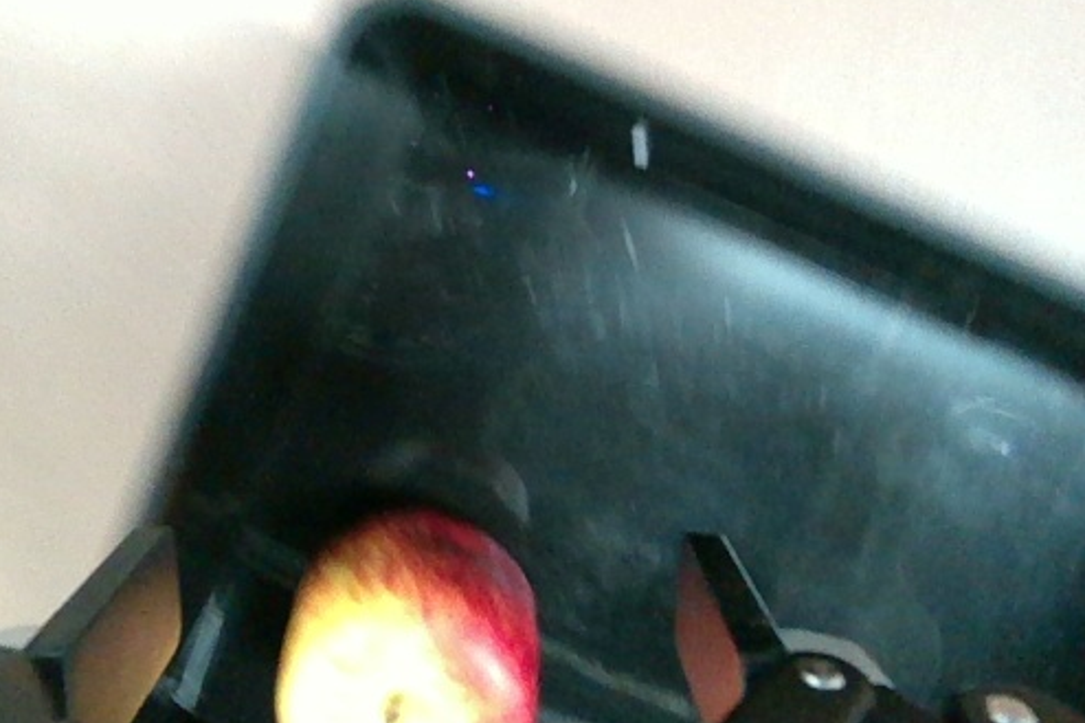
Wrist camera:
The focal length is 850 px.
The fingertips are 10.3 cm off the table.
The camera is 25.9 cm above the table.
